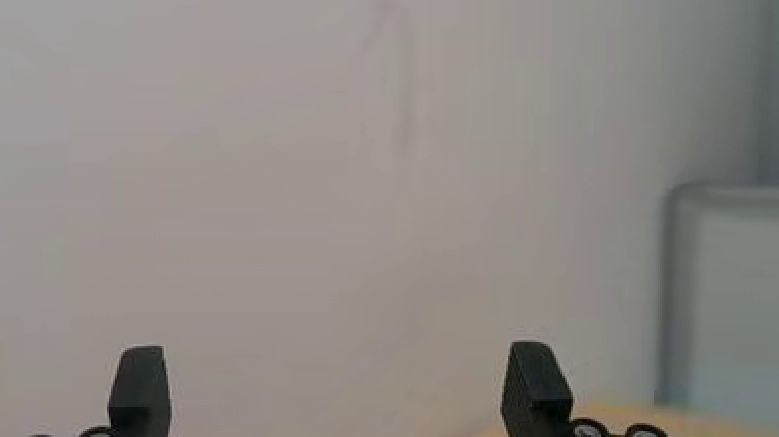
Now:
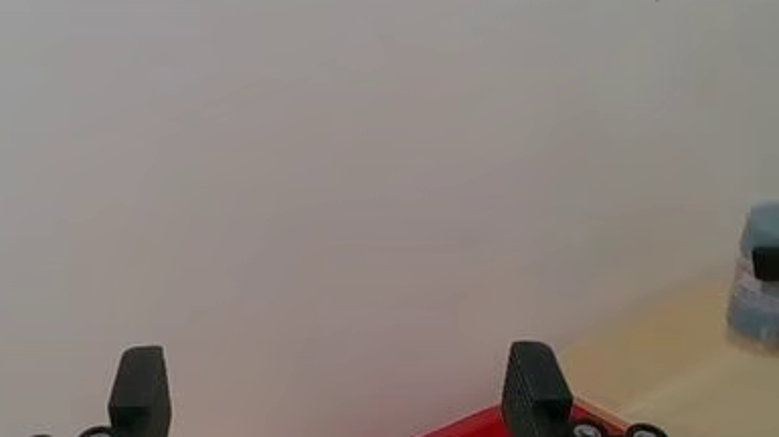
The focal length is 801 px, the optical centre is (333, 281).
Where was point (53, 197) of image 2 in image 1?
out of view
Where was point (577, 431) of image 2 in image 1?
on the gripper
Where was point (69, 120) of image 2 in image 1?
out of view
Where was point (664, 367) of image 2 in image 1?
out of view
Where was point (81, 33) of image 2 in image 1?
out of view
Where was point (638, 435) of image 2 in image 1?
on the gripper
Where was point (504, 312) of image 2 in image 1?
out of view
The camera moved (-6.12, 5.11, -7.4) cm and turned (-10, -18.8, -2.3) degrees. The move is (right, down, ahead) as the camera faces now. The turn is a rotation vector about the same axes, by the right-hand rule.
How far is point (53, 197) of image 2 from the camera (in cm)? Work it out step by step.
Match in image 1: out of view, so can't triangulate
Depth by eye ≈ 41.8 cm
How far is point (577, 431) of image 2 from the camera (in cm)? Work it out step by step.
Match in image 1: it moves with the camera, so can't triangulate
Depth by eye ≈ 15.3 cm
